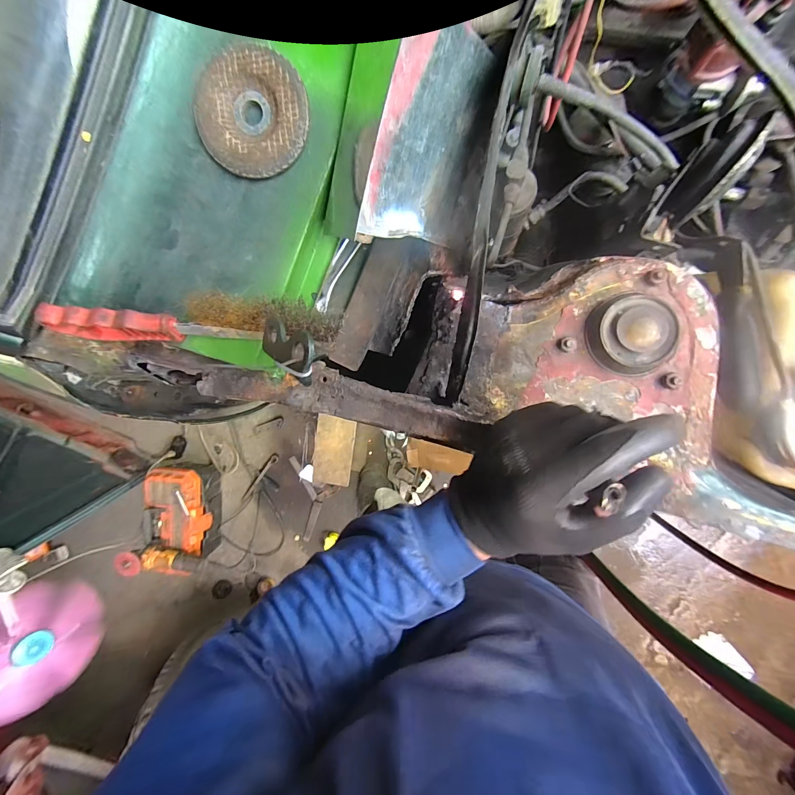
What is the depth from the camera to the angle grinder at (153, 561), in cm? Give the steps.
Opposite edges: (113, 562), (204, 560)
Real size across the view ≈ 31.5 cm
Apparent size = sqrt((204 - 113)^2 + (562 - 560)^2) = 91 px
Focal length ≈ 340 px
Distance from the camera = focal length * real size / apparent size = 340 * 31.5 / 91 = 117.7 cm
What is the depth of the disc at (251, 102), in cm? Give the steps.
Opposite edges: (252, 42), (253, 180)
Real size across the view ≈ 10.1 cm
Apparent size = sqrt((253 - 252)^2 + (180 - 42)^2) = 138 px
Distance from the camera = focal length * real size / apparent size = 340 * 10.1 / 138 = 24.9 cm
